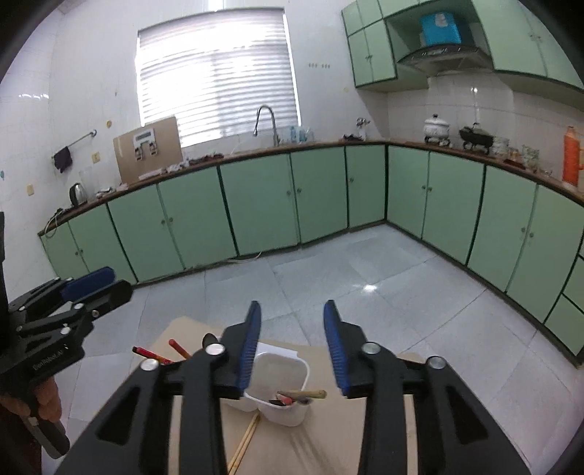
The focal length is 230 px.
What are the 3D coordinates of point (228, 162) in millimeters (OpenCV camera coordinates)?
(-412, -566, 1346)

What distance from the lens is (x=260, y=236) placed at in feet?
5.377

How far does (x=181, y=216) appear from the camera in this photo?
1.395 m

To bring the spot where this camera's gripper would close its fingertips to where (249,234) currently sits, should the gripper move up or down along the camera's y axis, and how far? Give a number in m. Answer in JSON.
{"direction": "up", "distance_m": 0.145}

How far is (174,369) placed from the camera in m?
0.074

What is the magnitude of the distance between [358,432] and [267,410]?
0.151 metres

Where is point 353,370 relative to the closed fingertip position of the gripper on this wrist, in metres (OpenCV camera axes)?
(0.023, 0.011, -0.053)

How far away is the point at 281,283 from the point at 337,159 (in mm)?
994

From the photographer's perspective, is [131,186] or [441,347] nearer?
[441,347]

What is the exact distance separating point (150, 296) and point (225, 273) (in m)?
0.623

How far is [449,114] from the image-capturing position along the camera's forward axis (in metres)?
1.335

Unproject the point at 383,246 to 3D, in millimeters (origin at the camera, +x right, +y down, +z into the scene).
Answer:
(719, -20, 1654)

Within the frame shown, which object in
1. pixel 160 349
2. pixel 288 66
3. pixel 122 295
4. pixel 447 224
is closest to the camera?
pixel 122 295

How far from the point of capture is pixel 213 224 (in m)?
1.497

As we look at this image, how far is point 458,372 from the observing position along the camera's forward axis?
0.661 metres

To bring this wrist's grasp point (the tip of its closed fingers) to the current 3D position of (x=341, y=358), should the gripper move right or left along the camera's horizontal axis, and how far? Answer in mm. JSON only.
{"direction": "right", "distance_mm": 20}

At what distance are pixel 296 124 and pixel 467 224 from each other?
167.0cm

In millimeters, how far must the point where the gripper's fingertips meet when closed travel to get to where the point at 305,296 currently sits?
1179

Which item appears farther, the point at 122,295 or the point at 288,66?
the point at 288,66

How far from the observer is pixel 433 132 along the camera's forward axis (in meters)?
1.305

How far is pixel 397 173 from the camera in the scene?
1.648 m

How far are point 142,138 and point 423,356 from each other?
217.1 centimetres

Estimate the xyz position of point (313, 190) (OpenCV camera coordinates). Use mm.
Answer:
(157, -431, 1602)

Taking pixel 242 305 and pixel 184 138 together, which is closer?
pixel 242 305

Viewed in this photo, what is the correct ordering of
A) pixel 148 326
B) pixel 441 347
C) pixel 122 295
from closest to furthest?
pixel 122 295 < pixel 441 347 < pixel 148 326

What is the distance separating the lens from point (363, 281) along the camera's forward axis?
1.330 meters

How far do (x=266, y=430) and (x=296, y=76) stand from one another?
235.0 cm
